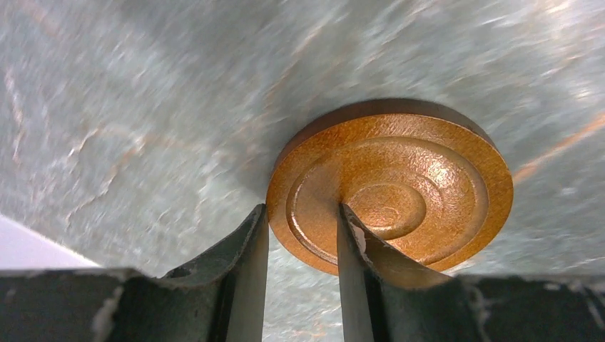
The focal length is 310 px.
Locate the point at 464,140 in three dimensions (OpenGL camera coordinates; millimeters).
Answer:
(60, 12, -116)

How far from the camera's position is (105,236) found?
192 millimetres

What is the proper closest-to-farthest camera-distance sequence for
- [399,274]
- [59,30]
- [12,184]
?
[399,274] → [59,30] → [12,184]

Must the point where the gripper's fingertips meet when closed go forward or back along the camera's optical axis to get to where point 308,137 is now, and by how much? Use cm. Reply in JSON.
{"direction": "back", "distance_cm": 2.6}

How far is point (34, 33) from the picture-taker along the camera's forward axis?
4.45 inches

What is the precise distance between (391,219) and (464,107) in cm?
6.2

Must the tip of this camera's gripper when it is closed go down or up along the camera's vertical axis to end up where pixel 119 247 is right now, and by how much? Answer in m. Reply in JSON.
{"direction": "down", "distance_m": 0.031}

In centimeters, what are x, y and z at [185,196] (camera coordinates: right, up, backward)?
(-6.5, -1.3, -16.3)

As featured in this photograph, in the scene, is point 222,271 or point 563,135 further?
point 563,135

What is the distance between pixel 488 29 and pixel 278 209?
10.9 centimetres

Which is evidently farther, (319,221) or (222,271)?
(319,221)

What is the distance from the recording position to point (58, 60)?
11.9cm

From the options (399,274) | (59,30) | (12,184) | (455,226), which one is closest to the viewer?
(399,274)

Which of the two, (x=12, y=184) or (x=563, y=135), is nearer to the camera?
(x=563, y=135)

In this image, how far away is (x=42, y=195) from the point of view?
0.17 m

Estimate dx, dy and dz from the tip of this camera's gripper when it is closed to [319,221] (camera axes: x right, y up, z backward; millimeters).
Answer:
(8, -6, -4)

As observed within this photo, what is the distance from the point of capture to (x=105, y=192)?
166mm

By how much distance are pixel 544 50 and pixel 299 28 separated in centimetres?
8.2

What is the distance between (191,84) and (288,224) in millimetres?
78

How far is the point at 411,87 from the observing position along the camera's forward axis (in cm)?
11.4

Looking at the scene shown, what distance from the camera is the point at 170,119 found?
132 mm

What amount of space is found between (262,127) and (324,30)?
0.05 metres

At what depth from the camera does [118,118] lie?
0.13m

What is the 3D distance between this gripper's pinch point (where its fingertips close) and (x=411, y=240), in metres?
0.06

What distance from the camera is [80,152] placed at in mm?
149

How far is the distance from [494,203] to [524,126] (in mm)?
35

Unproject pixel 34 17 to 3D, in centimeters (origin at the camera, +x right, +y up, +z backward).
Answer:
(-9.8, 5.5, -11.0)
